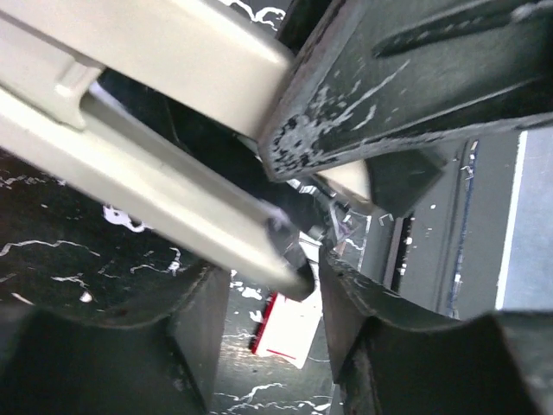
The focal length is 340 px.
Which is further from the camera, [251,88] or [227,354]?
[227,354]

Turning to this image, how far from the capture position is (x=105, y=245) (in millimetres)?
222

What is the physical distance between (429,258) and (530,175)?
0.167 metres

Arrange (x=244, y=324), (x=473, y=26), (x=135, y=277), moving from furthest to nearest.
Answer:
(x=244, y=324) → (x=135, y=277) → (x=473, y=26)

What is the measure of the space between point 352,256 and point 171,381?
235 millimetres

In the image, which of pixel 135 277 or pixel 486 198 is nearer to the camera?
pixel 135 277

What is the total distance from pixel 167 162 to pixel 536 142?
1.406 ft

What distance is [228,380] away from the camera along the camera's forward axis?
0.244 m

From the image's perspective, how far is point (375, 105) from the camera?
0.075 metres

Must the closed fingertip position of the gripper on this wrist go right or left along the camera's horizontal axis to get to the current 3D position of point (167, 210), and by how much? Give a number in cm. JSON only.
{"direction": "left", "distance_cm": 2.7}

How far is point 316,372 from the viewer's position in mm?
268

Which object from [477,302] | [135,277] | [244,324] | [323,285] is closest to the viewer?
[323,285]

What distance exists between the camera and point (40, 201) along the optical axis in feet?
0.691

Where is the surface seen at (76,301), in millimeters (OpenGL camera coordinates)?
(-129, -58, -214)

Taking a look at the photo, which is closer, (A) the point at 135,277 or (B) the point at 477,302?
(A) the point at 135,277

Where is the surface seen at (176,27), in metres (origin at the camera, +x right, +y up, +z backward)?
(-0.020, 0.036, -0.066)

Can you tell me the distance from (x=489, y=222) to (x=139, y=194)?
1.174 ft

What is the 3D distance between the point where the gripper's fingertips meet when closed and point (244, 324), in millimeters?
123

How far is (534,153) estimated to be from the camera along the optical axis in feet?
1.212

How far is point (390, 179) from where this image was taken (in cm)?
10.4

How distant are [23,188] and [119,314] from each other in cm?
18.7

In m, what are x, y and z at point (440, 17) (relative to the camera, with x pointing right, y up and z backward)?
(0.032, 0.038, -0.066)

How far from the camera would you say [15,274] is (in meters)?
0.204

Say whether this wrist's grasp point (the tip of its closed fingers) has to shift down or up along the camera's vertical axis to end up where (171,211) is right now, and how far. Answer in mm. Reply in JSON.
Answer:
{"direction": "up", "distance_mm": 19}

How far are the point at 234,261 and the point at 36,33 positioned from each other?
2.77 inches

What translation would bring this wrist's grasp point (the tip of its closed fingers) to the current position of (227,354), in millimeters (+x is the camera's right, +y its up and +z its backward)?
(-35, -86, -95)

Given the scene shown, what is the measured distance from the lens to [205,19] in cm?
6.6
